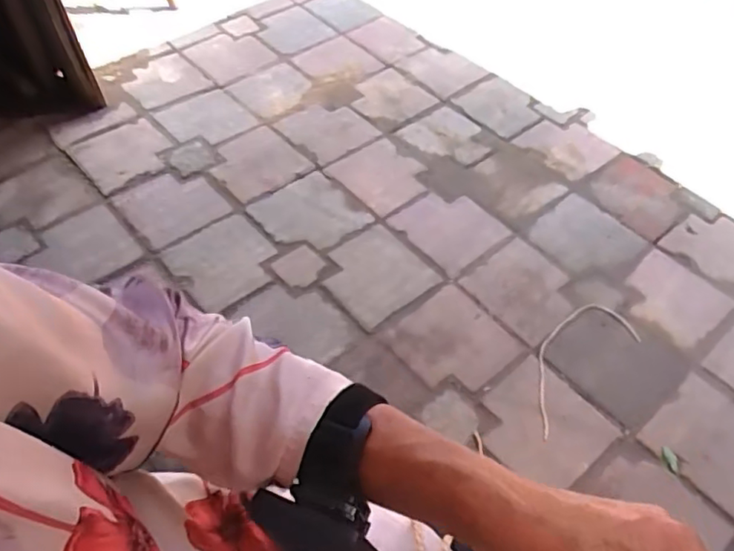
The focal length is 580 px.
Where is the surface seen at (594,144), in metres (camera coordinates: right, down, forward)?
(0.571, -0.328, 1.451)

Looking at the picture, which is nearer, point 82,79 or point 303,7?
point 82,79

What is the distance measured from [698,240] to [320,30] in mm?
1158

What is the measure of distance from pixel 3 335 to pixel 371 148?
119.2 centimetres

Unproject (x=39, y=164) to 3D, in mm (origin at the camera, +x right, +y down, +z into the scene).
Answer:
(-727, -246, 1286)

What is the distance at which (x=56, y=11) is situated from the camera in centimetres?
122.8

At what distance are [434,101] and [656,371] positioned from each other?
0.841m

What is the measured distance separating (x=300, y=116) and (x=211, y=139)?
0.225m

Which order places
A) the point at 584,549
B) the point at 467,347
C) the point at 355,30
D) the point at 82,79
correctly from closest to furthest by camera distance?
1. the point at 584,549
2. the point at 467,347
3. the point at 82,79
4. the point at 355,30

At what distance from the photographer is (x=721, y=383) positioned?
1028 millimetres

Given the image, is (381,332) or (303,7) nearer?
(381,332)

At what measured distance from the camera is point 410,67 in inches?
63.44

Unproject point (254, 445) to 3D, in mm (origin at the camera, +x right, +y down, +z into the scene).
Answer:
(-59, 89, 303)

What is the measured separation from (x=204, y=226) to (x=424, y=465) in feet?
3.270

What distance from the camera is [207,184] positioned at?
4.128 feet

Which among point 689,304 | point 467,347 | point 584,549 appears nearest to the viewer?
point 584,549

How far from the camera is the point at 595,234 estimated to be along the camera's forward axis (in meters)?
1.226

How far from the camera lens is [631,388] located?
0.996 metres

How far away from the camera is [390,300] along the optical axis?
1073 millimetres

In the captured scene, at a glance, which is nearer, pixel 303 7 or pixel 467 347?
pixel 467 347

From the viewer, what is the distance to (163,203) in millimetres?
1233

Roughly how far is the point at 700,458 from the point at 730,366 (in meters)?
0.215

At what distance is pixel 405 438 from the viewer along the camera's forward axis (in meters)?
0.282
